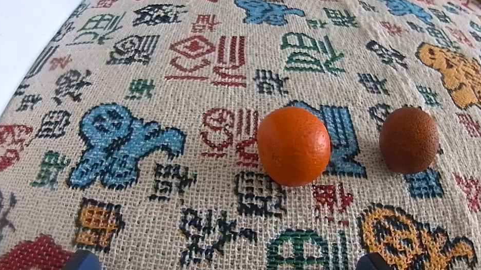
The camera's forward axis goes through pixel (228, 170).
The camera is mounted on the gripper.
Query: Find the bright orange round mandarin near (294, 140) in the camera frame (x right, y up, z backward) and report its coordinates in m.
Result: (0.026, 0.010, -0.117)
